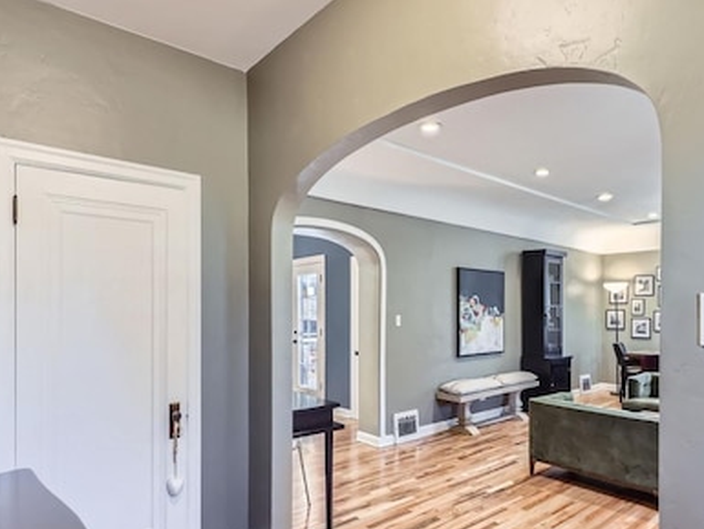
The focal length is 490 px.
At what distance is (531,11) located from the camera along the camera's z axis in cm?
147

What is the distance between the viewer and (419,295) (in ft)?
18.3

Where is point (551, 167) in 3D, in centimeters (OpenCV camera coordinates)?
(184, -86, 453)

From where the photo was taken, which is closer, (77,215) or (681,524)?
(681,524)

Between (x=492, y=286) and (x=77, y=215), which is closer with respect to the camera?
(x=77, y=215)

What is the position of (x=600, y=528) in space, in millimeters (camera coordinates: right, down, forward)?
(1579, 1676, 2854)

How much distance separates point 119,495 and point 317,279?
479cm

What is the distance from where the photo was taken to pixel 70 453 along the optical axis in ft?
7.27

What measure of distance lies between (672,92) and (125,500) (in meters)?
2.65

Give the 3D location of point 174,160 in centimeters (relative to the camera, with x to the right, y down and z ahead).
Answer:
(-87, -50, 261)

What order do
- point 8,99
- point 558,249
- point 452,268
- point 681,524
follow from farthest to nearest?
1. point 558,249
2. point 452,268
3. point 8,99
4. point 681,524

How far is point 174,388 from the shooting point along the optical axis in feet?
8.15

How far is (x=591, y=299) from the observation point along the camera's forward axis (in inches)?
323

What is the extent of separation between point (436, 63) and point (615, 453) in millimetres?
3062

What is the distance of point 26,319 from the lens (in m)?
2.17

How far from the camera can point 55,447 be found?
2.18 m

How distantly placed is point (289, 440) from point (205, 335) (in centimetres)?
71

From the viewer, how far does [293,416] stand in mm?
2850

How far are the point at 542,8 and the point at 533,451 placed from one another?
11.5 ft

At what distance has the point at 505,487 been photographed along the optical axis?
11.8 feet

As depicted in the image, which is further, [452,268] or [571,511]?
[452,268]

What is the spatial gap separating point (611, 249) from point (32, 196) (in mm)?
8405

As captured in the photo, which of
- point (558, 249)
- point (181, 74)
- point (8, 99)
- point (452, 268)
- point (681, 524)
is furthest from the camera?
point (558, 249)
